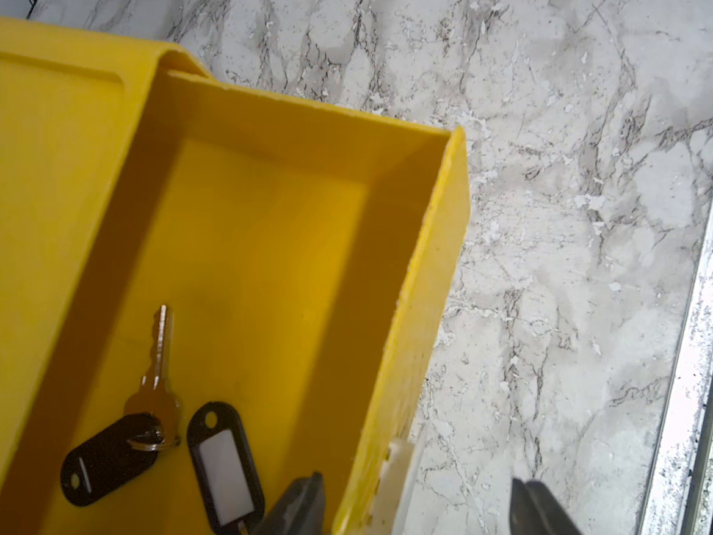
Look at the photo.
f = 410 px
Input: Tell me the distance between the camera and the surface at (583, 58). No need to be exact.
Output: around 30 cm
Input: The surface at (413, 310) is how far from the camera? No need to be exact.
Output: around 11 cm
Input: Please report the distance between the lens and the surface at (275, 229). No need to be exact.
Output: around 18 cm
Input: What is the depth value of the surface at (271, 427)? No need to be exact.
Output: around 17 cm
Input: The surface at (21, 266) or the surface at (326, 218): which one is nearer the camera?
Output: the surface at (21, 266)
Input: Camera distance of the surface at (639, 319)? No need to be exact.
Output: around 26 cm
